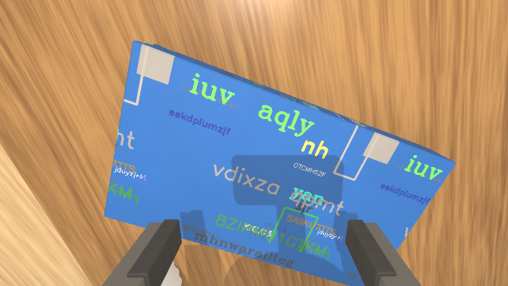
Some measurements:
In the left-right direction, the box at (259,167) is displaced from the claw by 0.3cm left.
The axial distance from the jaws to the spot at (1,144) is 6.0cm.
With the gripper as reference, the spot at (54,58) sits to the left.
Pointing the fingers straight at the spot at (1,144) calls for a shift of 17.6cm left and 2.7cm up.
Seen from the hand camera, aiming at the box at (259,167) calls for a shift up.
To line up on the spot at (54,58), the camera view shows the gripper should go up.
